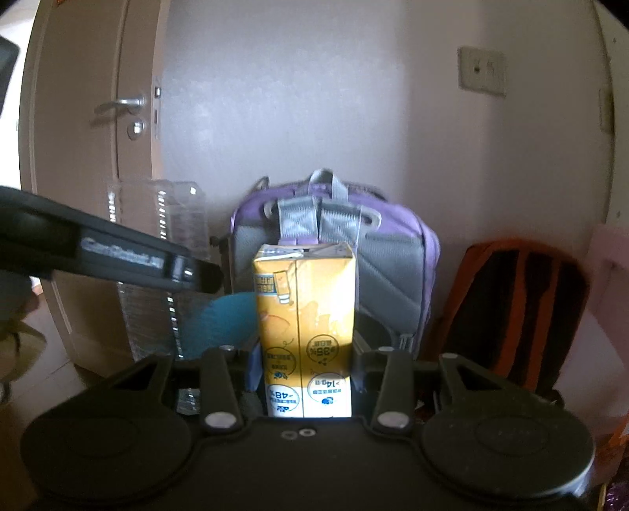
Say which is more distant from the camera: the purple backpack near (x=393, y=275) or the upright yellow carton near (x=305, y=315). The farther one is the purple backpack.
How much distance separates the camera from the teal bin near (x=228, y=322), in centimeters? Estimated at 36.4 cm.
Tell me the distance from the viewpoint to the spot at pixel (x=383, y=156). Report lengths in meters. Somewhere near 0.488 m.
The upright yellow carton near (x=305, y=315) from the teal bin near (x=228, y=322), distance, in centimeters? I get 27.6 cm.
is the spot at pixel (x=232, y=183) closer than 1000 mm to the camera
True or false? True
